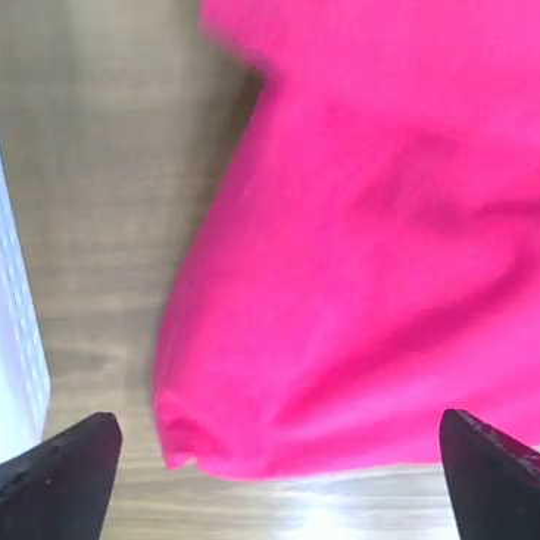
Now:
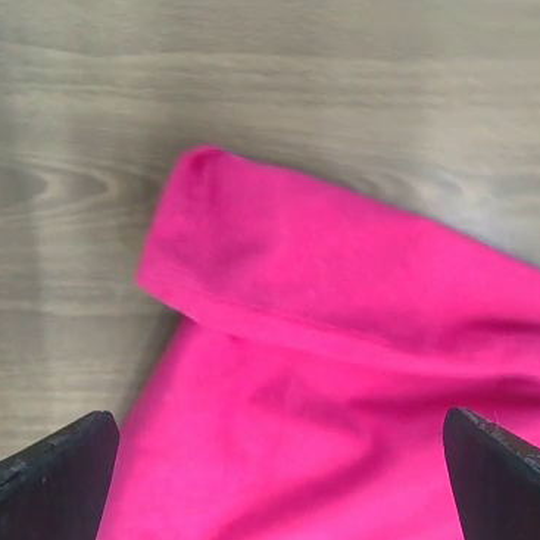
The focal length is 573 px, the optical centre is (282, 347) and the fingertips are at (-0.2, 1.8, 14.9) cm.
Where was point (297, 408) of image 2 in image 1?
[416, 212]
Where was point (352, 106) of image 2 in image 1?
out of view
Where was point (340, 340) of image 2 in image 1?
[474, 107]
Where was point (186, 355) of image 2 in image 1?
[269, 140]
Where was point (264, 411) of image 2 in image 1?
[372, 217]
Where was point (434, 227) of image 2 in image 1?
out of view
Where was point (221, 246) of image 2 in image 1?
out of view
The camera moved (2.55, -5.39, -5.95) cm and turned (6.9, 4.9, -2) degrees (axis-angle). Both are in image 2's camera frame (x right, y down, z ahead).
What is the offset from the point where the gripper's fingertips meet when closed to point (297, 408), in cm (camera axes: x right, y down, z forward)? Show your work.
In image 1: (416, 212)
Lens distortion: small
Without the rotation = (416, 212) rotated by (-6.9, -4.9, 2) degrees = (366, 288)
Disparity in y = 288 − 408 = -120 px
Pixels from centre = 288 − 347 = -59 px
Depth = (focal length × move down − pixels from centre × move ahead) ÷ disparity = (573 × (-5.39) − (-59) × (-5.95)) ÷ (-120) = (-3088.47 − 351.05) ÷ (-120) = -3439.52 ÷ (-120) = 28.7 cm
Right of the camera = (x − centre x) × depth ÷ focal length = (297 − 282) × 28.7 ÷ 573 = 0.8 cm
Down from the camera = (y − centre y) × depth ÷ focal length = (408 − 347) × 28.7 ÷ 573 = 3.1 cm
Offset = (right, down, depth) − fingertips = (0.8, 3.1, 28.7) − (-0.2, 1.8, 14.9) = (1.0, 1.3, 13.8) cm
Would the fingertips close on that exact spot? no
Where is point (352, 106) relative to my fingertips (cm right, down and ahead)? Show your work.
In image 1: out of view, so can't triangulate
Estimated depth ≈ 25.9 cm
Right of the camera = (x − centre x) × depth ÷ focal length = (352 − 282) × 25.9 ÷ 573 = 3.2 cm
Down from the camera = (y − centre y) × depth ÷ focal length = (106 − 347) × 25.9 ÷ 573 = -10.9 cm
Offset = (right, down, depth) − fingertips = (3.2, -10.9, 25.9) − (-0.2, 1.8, 14.9) = (3.4, -12.7, 11.0) cm
Would the fingertips close on that exact spot? no
